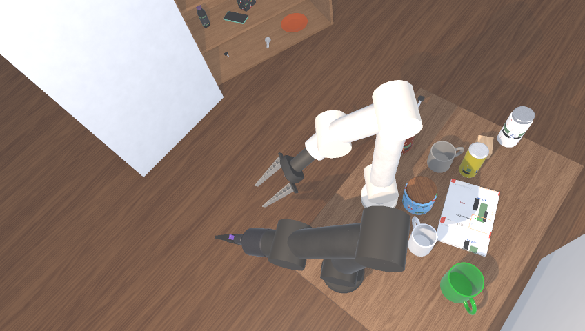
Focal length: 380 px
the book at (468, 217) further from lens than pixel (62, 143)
nope
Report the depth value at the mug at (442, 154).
47.9 inches
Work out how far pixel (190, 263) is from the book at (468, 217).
55.0 inches
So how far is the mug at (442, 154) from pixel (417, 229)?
11.5 inches
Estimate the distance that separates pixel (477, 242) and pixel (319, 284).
18.2 inches
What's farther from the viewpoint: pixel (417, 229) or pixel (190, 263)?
pixel (190, 263)
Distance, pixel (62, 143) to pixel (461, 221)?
96.5 inches
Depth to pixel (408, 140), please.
46.0 inches
